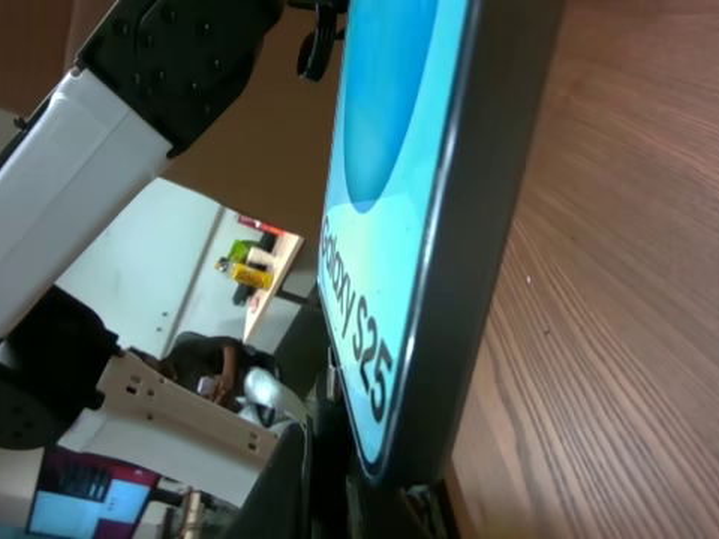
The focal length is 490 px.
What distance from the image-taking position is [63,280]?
2.786m

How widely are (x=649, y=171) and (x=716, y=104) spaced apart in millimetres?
63

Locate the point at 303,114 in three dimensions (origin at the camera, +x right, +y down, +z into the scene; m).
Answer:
(-0.093, -0.254, 0.789)

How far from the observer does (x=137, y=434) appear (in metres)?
0.337

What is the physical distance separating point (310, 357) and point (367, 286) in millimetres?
3122

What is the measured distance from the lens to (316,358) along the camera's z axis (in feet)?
10.262

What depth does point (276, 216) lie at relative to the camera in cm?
87.5

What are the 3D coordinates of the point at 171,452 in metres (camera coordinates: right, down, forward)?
(-0.140, 0.136, 0.351)

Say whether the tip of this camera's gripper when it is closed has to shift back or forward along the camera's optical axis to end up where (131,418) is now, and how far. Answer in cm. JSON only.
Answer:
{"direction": "forward", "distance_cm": 23.7}

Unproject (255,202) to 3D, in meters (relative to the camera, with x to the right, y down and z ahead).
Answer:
(-0.187, -0.119, 0.857)

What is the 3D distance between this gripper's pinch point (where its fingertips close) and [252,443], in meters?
0.326

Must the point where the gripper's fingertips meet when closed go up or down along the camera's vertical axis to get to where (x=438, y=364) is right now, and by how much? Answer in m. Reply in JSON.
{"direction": "up", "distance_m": 0.025}

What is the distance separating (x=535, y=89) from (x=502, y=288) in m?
0.512

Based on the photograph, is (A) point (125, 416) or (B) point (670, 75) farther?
(B) point (670, 75)

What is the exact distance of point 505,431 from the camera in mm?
454

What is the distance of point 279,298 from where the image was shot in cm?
291.8

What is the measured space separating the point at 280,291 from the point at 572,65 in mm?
2289

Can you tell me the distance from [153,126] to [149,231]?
8.954 feet

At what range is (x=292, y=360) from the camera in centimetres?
312.2

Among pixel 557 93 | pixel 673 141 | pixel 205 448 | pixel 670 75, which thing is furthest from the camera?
pixel 557 93

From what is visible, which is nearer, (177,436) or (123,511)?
(177,436)

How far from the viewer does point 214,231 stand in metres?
2.765

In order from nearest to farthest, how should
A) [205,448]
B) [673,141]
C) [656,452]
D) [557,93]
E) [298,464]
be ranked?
[298,464] < [656,452] < [205,448] < [673,141] < [557,93]

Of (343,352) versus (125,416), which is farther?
(125,416)

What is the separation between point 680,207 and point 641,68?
0.546 feet

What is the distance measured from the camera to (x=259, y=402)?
232.0 cm

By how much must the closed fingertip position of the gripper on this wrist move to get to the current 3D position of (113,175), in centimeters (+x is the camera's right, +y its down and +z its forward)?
(-12.1, -8.3, 14.8)
